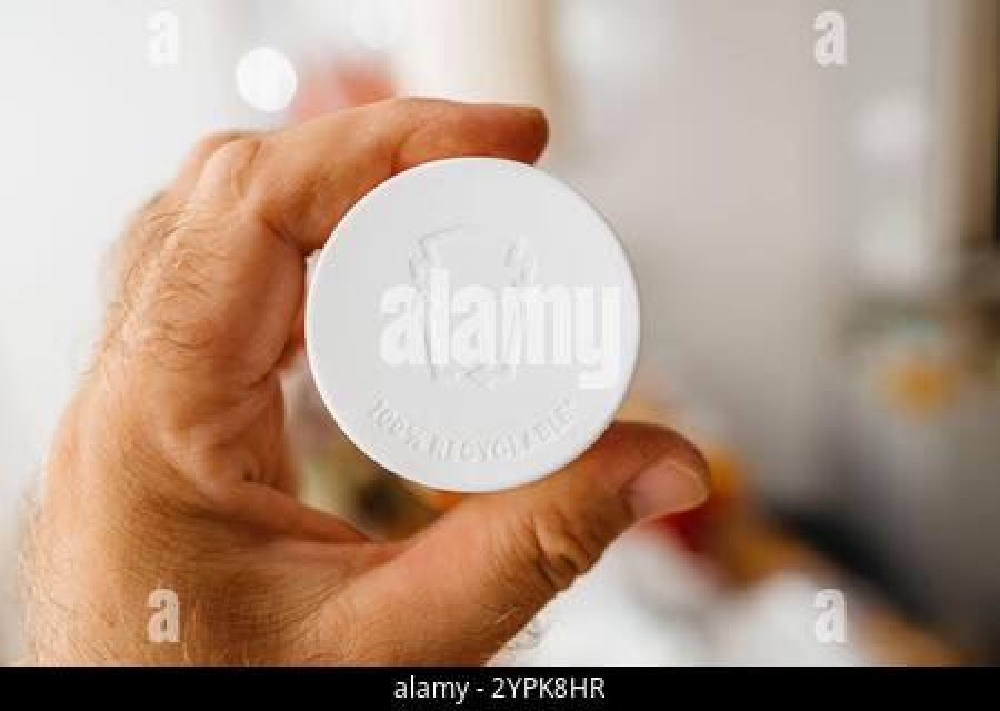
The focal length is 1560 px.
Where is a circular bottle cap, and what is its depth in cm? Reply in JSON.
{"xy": [472, 323], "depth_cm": 29.3}
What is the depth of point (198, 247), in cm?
31.0
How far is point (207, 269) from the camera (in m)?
0.308
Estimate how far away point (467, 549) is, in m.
0.321
